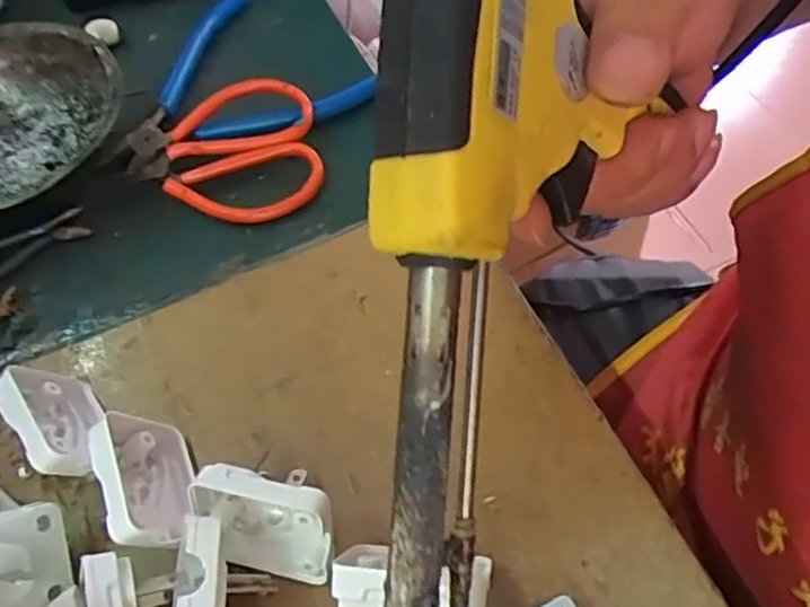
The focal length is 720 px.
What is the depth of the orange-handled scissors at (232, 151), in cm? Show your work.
Edges: (102, 164), (302, 90)
Real size parallel to the image plane: about 10.7 cm
Apparent size = sqrt((302 - 102)^2 + (164 - 90)^2) = 213 px
Depth = focal length * real size / apparent size = 720 * 10.7 / 213 = 36.2 cm
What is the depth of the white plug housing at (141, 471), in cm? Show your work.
Edges: (141, 417), (141, 547)
Real size parallel to the image plane: about 4.7 cm
Apparent size = 547 - 417 = 130 px
Depth = focal length * real size / apparent size = 720 * 4.7 / 130 = 26.0 cm
